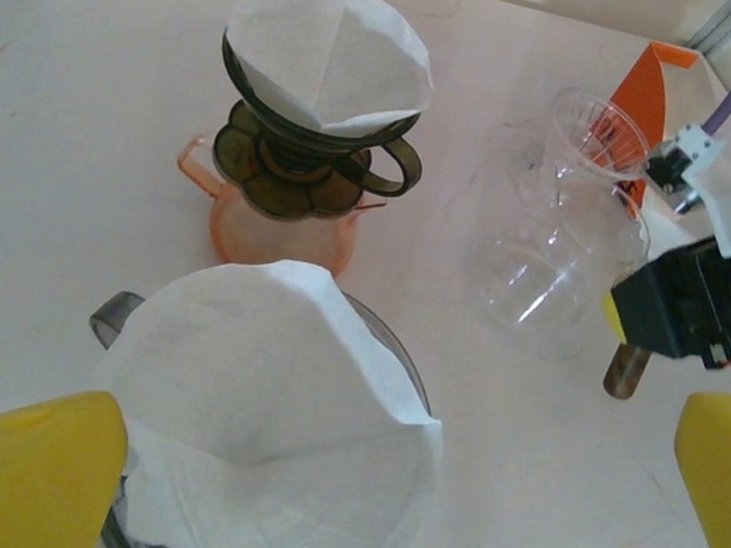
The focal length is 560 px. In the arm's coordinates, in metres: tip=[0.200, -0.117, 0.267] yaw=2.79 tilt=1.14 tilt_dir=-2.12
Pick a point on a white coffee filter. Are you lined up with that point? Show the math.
White coffee filter: pixel (272, 399)
Spot straight below the gripper: (268, 522)
Gap right in the picture ~ -0.004 m
Gap up in the picture ~ 0.038 m
Picture right, in the arm's axes = (cos(yaw), sin(yaw)) = (cos(2.79), sin(2.79)) = (-0.939, 0.344)
Picture up, in the arm's axes = (-sin(yaw), cos(yaw)) = (-0.344, -0.939)
Move = gap right * picture right + gap up * picture up = -0.004 * (-0.939, 0.344) + 0.038 * (-0.344, -0.939) = (-0.009, -0.037) m
Target = tip + move = (0.200, -0.117) + (-0.009, -0.037) = (0.191, -0.154) m
Distance to move = sqrt((-0.009)**2 + (-0.037)**2) = 0.038 m
Lined up (within 0.02 m)? 0.038 >= 0.02, so no
